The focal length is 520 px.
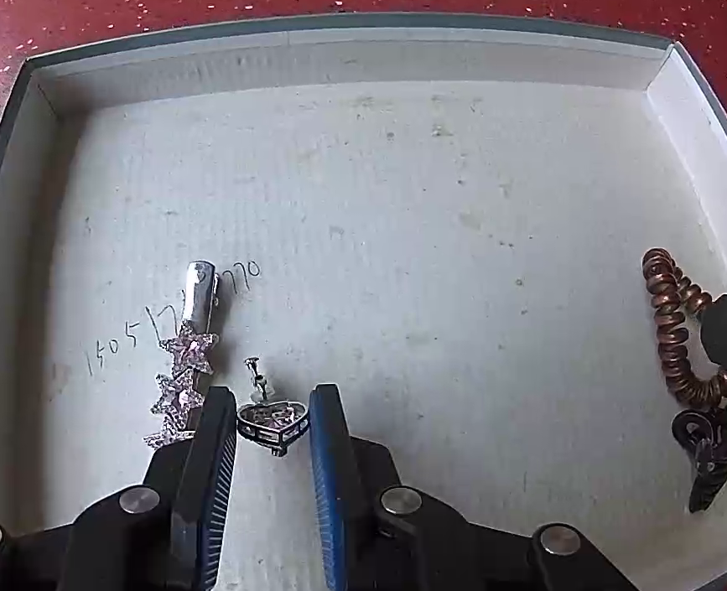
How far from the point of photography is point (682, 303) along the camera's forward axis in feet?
0.562

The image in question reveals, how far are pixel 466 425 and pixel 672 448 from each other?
8.3 centimetres

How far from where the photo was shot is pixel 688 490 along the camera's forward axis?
15.1 cm

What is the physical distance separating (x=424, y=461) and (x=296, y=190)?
0.100m

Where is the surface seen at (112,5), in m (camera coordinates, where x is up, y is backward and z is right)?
(0.156, -0.221, -0.129)

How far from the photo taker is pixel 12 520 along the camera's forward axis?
122 mm

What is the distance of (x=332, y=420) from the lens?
104mm

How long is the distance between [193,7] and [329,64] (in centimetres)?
9.5

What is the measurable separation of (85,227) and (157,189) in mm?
30

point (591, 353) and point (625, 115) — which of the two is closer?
point (591, 353)

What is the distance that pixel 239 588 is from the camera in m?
0.128

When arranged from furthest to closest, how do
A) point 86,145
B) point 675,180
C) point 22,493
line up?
point 675,180 → point 86,145 → point 22,493

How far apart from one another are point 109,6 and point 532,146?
224 mm

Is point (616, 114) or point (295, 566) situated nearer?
point (295, 566)

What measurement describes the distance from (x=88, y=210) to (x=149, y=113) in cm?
4.9

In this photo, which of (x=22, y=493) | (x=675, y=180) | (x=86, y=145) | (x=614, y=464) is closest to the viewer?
(x=22, y=493)

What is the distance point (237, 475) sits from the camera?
0.458 ft

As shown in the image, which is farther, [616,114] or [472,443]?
[616,114]

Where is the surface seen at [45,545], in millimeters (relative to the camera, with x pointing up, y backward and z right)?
(-41, -63, -48)

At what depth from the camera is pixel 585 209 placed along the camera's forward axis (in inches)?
7.48

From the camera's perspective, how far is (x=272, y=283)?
16.3 centimetres

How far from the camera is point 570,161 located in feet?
0.651

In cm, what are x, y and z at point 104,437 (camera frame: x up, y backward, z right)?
(-4.4, -13.8, -7.7)
